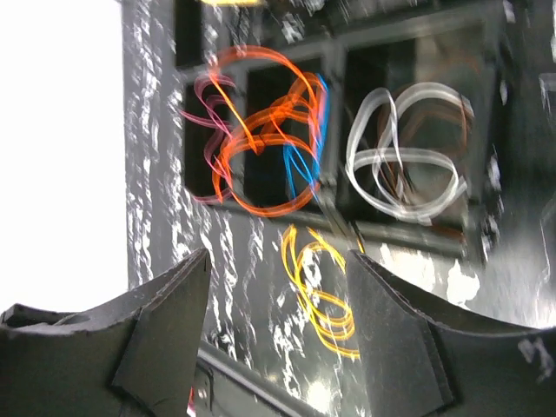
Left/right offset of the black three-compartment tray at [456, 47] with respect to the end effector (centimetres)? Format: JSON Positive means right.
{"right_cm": 15.1}
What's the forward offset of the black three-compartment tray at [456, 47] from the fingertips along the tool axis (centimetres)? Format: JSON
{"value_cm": 20.8}
